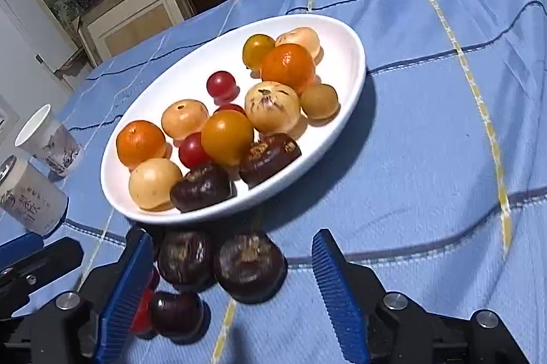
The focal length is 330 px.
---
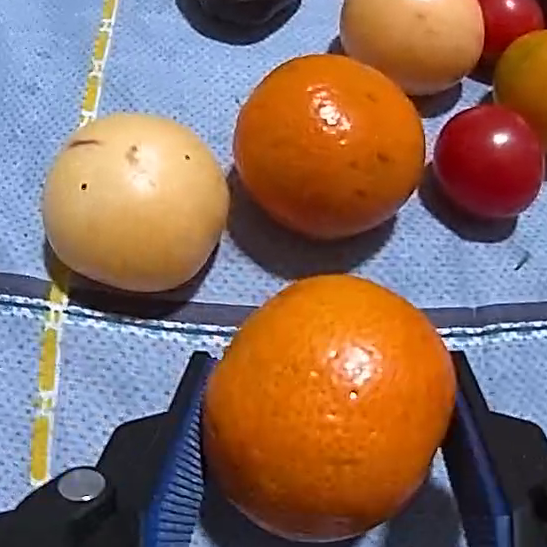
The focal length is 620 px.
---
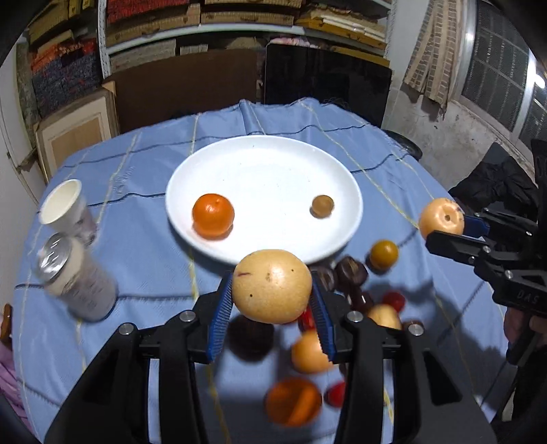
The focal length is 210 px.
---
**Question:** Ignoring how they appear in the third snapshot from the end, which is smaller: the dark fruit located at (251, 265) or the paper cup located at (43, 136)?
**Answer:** dark fruit

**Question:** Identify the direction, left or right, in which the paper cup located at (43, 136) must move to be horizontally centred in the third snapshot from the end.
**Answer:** right

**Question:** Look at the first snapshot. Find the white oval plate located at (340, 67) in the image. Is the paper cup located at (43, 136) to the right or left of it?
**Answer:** left

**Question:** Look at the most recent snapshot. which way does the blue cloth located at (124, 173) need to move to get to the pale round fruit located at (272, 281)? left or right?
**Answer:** right

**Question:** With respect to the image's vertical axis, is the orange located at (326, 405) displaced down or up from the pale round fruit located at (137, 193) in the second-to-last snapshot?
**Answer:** down

